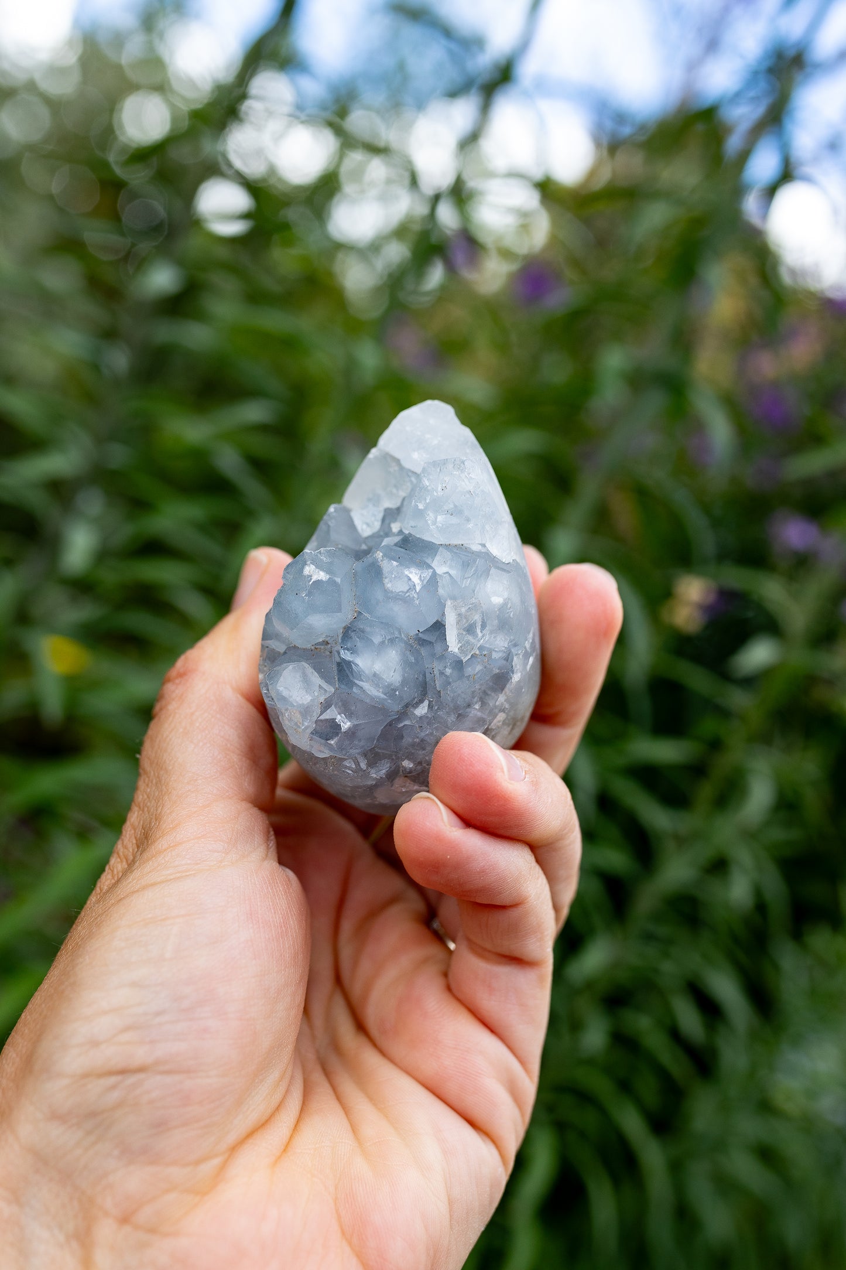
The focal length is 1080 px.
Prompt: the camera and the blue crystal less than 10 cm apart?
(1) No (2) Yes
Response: 1

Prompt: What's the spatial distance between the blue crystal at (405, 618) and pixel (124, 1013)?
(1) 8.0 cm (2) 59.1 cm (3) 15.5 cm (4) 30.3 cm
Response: 1

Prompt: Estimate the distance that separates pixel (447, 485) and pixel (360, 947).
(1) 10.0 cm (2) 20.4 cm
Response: 1

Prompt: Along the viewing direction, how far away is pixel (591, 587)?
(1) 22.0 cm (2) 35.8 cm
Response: 1

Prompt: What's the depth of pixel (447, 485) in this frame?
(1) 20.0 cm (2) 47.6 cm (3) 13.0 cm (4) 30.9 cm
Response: 1

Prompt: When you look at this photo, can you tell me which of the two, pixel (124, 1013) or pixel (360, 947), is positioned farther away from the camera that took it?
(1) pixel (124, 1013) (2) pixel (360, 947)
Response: 2

